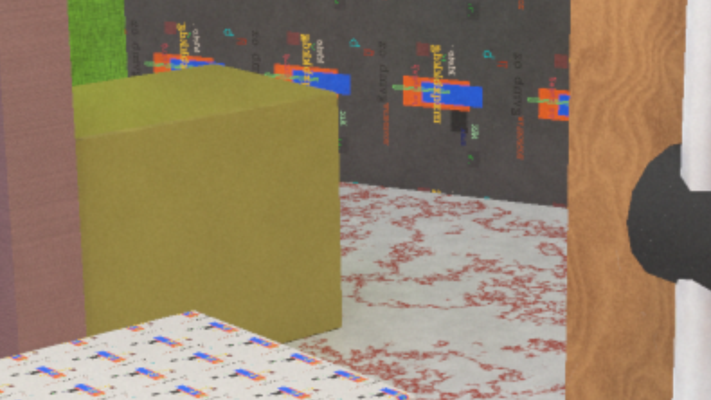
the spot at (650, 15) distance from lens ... 1.32 metres
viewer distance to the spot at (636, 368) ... 1.39 metres
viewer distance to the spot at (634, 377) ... 1.39 metres
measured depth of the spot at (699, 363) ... 1.22 metres
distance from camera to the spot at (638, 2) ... 1.33 metres
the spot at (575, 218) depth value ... 1.41 metres
